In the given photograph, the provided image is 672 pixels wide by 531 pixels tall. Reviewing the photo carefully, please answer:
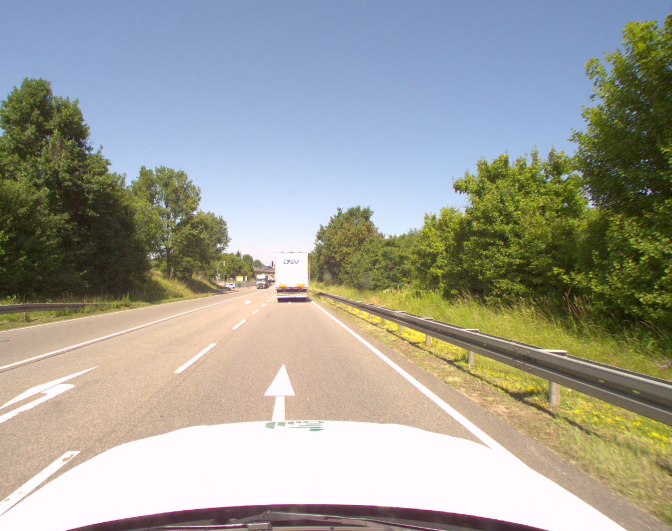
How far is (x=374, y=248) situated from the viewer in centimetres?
3188

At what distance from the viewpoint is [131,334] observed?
10206 millimetres

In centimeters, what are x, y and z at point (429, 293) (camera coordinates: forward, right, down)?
(1863, 445, 140)

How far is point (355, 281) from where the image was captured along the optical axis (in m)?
36.2

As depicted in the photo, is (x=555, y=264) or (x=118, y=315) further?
(x=118, y=315)

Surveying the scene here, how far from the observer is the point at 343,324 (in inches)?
516

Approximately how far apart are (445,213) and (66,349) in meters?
17.8

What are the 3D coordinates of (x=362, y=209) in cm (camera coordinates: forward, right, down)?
(5437, 338, -796)

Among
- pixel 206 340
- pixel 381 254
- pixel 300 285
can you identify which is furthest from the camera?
pixel 381 254

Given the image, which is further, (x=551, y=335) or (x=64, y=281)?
(x=64, y=281)

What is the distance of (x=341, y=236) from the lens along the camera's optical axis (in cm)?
4673

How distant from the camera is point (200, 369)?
241 inches

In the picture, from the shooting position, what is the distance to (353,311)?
59.6 ft

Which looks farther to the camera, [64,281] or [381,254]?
[381,254]

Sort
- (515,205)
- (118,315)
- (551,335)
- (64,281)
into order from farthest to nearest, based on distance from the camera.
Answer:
(64,281) > (118,315) > (515,205) > (551,335)

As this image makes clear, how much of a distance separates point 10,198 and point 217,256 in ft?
161

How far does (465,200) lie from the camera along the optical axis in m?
15.5

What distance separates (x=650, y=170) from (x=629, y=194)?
60 cm

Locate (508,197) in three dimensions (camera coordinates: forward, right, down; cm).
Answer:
(1212, 518, -203)

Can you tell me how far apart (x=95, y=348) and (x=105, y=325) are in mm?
5163

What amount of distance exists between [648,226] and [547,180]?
547 cm

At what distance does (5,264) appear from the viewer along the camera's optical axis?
15478 mm

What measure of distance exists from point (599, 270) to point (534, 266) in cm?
249
